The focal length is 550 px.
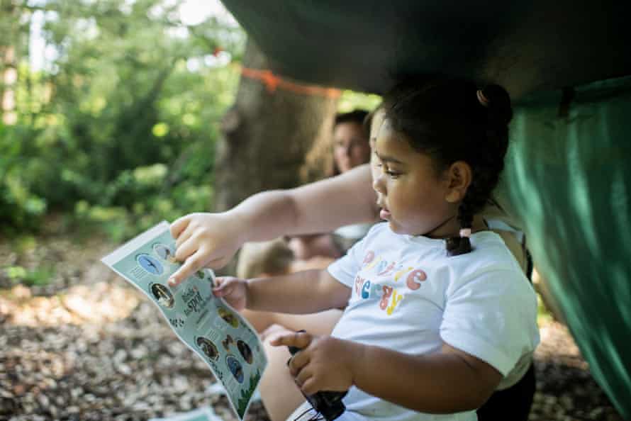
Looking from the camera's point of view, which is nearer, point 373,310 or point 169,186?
point 373,310

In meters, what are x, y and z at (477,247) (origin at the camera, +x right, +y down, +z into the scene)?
(0.37, 0.08, 1.26)

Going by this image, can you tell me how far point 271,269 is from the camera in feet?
9.47

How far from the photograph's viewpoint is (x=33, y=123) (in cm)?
623

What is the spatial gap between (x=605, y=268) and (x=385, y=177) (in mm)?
807

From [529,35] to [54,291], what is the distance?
3716 mm

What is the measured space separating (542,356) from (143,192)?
4.88 metres

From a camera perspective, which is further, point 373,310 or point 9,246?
point 9,246

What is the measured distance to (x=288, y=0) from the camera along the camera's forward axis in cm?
129

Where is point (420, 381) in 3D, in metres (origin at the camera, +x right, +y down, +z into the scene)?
(0.21, 0.34, 1.10)

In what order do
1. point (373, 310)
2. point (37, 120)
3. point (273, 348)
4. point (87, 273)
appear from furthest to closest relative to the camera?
point (37, 120) > point (87, 273) > point (273, 348) > point (373, 310)

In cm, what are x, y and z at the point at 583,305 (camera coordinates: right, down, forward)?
(90, 32, 185)

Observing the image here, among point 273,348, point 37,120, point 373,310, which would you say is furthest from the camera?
point 37,120

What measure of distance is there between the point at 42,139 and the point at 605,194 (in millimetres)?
6146

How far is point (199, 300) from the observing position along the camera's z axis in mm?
1529

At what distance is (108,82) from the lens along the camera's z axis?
6.57 m

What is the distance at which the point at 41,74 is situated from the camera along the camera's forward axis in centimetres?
607

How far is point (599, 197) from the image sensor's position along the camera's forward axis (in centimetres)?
159

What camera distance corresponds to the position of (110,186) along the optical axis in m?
6.37

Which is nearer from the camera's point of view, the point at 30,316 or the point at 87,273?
the point at 30,316

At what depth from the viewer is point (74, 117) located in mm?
6441

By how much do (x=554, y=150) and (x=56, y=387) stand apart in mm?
2203

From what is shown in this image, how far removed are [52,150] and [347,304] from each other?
222 inches
